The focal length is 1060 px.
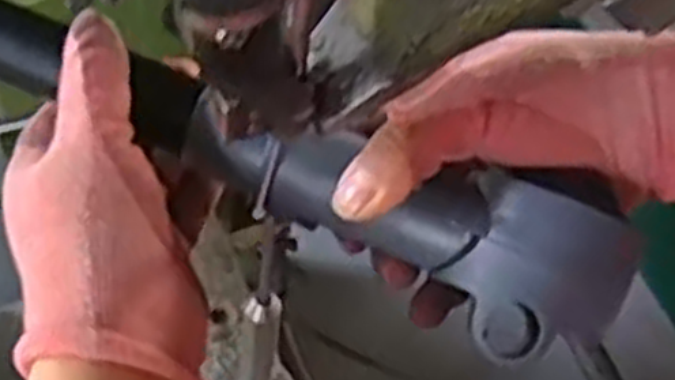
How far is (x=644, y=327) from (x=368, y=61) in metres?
1.321

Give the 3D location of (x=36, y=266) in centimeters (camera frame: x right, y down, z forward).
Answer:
(-9.4, 2.4, 32.4)

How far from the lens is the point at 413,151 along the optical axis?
350mm

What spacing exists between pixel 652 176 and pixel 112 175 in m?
0.183

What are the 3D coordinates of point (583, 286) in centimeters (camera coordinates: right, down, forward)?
(8.1, 3.2, 35.6)

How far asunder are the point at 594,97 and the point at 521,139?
0.091ft

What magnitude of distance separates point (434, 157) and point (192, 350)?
0.102 m

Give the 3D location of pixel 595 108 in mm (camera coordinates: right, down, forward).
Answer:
(85, -27, 358)

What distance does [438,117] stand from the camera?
35.0cm

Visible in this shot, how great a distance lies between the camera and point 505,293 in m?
0.356

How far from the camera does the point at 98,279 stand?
31.9cm

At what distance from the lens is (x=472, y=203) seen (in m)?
0.366

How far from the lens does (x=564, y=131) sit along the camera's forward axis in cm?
35.6

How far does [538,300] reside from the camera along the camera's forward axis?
13.94 inches

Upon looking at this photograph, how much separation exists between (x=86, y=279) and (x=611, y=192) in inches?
7.21

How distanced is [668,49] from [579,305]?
0.089 metres

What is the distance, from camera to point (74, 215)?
12.78 inches

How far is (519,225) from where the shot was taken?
0.355 meters
